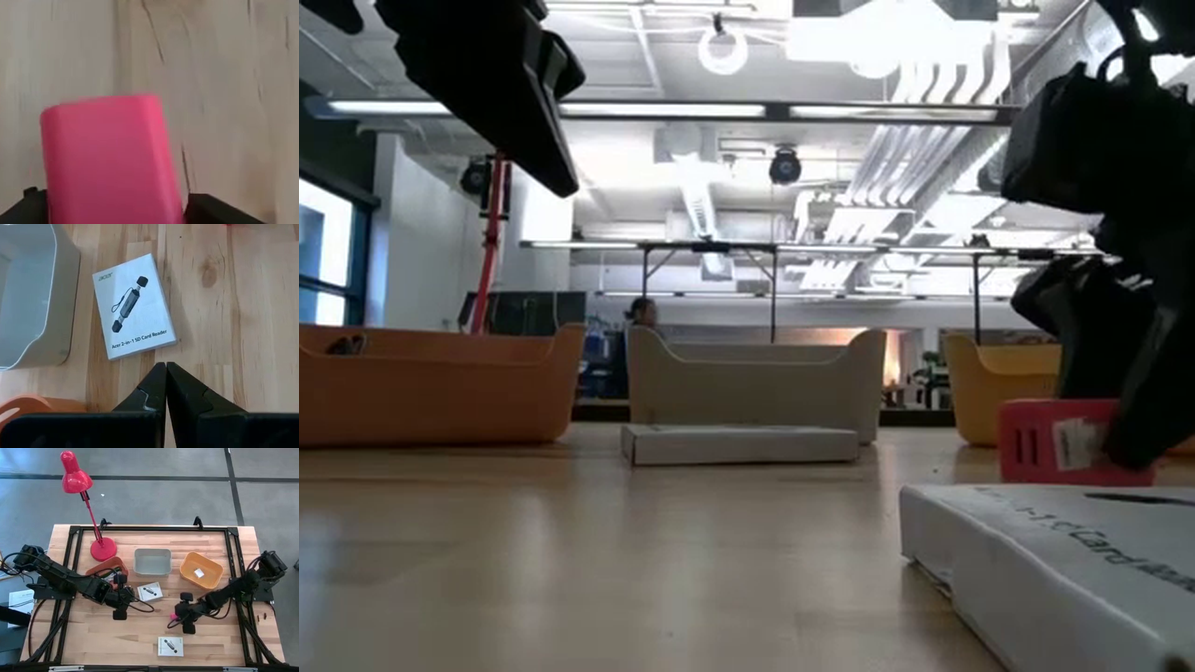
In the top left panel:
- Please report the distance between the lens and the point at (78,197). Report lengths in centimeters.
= 9.0
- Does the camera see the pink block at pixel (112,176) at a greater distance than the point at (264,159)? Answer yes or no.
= No
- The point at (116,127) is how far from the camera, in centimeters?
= 9.7
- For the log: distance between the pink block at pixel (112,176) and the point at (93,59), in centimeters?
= 4.9
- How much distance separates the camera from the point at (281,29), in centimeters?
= 13.6
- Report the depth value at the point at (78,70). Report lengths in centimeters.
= 12.6
